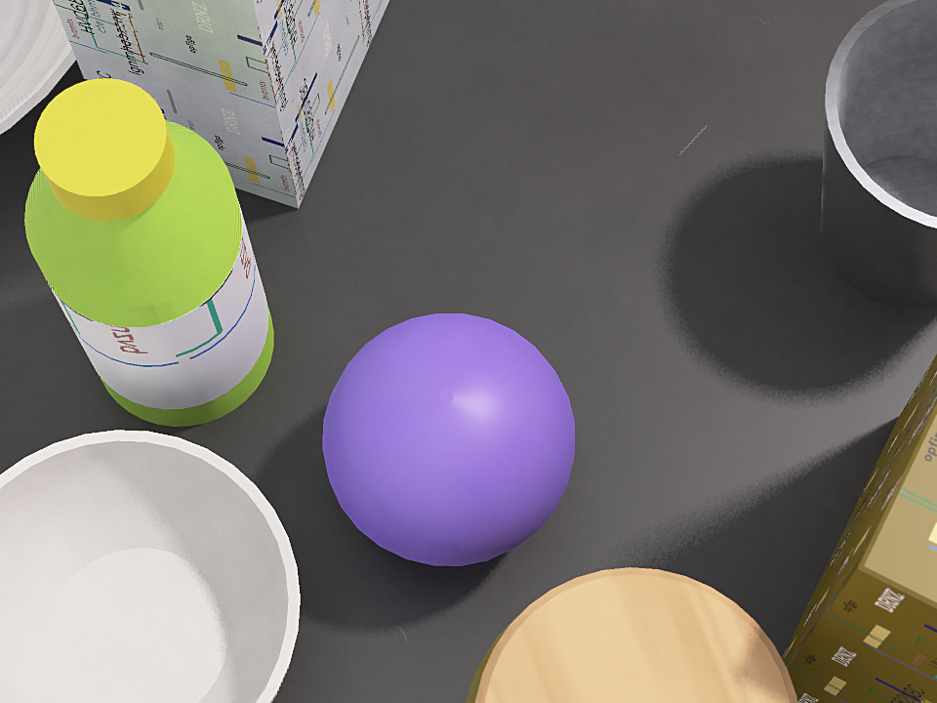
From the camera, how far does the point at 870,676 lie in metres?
0.42

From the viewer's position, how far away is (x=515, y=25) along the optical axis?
590 mm

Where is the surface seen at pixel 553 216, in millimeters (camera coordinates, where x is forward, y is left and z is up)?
(567, -25, 40)

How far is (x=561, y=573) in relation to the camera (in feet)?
1.73

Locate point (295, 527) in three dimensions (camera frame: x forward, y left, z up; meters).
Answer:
(0.533, 0.048, -0.049)

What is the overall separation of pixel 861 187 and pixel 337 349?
157mm

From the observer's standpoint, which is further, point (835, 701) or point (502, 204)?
point (502, 204)

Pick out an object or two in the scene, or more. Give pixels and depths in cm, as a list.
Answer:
- bottle [147, 255]: 45.3 cm

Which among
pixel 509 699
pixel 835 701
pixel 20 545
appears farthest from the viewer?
pixel 20 545

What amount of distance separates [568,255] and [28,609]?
18.3 cm

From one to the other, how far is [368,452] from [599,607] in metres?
0.10

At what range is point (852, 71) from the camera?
51.2 centimetres

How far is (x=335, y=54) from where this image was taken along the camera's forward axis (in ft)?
1.81

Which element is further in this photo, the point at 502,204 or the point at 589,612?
the point at 502,204

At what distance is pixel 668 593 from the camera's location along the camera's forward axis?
15.79 inches

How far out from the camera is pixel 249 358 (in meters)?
0.53

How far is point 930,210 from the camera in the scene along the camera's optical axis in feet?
1.84

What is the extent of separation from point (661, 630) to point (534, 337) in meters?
0.17
